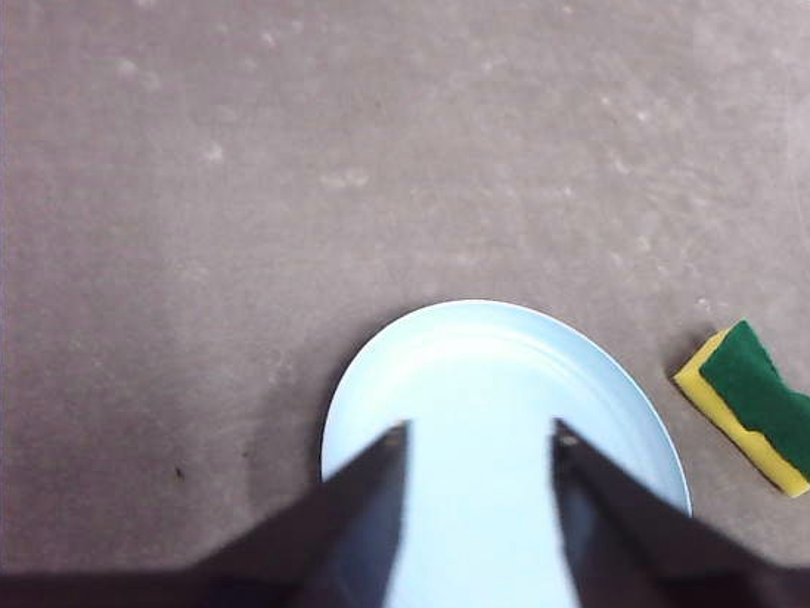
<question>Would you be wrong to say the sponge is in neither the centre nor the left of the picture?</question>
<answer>No.</answer>
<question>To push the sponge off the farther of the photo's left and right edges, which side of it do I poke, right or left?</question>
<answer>Right.</answer>
